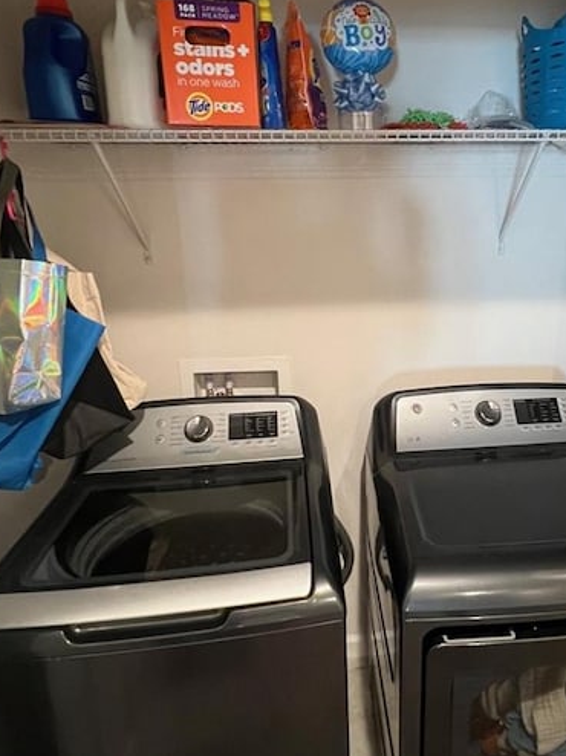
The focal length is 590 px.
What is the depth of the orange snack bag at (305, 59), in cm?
128.0
